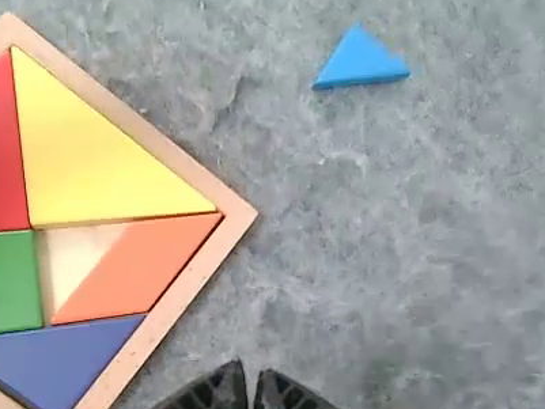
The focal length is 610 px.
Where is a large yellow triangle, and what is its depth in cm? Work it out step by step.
Position in the image: (90, 174)
Edge pixels: (34, 226), (114, 126)
Size in the image = √((114 - 34)² + (226 - 126)²) = 128 px
Physical size ≈ 5.0 cm
Distance = focal length · physical size / size in the image = 610 · 5.0 / 128 = 23.8 cm
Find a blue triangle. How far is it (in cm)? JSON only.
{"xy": [45, 367], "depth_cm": 23.0}
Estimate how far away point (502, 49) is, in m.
0.301
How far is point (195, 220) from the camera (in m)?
0.249
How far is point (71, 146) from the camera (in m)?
0.241
